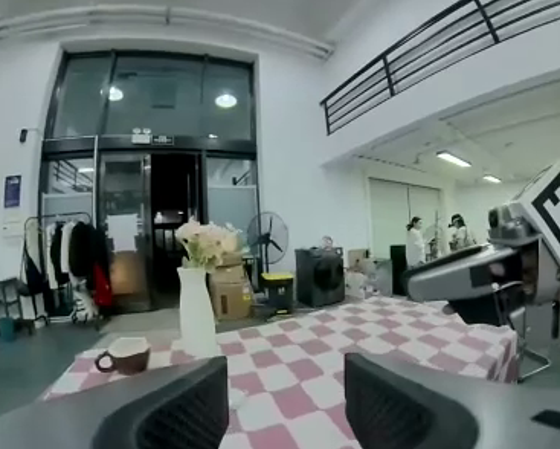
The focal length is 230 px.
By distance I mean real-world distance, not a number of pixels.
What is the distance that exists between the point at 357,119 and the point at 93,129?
3.984 metres

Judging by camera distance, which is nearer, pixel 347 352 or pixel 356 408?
pixel 356 408

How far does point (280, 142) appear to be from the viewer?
12.338 ft

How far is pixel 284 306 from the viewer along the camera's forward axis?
285.4cm

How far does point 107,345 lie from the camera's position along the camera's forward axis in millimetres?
1859

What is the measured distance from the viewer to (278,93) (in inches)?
150.71

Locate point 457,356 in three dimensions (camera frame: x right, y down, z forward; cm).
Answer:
(40.9, 29.8, 39.8)

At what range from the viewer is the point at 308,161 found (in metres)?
3.951

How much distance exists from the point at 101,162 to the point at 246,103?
2.580 meters

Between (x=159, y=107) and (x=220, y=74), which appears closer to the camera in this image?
(x=159, y=107)

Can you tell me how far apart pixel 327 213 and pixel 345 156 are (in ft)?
3.344

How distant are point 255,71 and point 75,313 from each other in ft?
15.579

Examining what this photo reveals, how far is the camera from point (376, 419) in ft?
0.196

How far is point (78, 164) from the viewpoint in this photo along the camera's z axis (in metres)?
2.716

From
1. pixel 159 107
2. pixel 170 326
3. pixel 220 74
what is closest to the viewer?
pixel 170 326

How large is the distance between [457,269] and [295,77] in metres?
4.755

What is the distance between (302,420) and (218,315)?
2640 mm

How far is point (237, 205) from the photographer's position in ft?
12.276

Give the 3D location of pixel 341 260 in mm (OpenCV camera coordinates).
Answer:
(917, 535, 3352)

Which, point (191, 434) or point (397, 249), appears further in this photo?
point (397, 249)

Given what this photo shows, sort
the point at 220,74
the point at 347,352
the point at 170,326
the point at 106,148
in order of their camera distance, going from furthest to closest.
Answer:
the point at 220,74 > the point at 106,148 > the point at 170,326 > the point at 347,352

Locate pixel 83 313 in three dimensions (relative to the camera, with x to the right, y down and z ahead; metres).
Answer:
(-2.486, 1.066, 2.253)

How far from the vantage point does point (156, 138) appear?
3.187 m
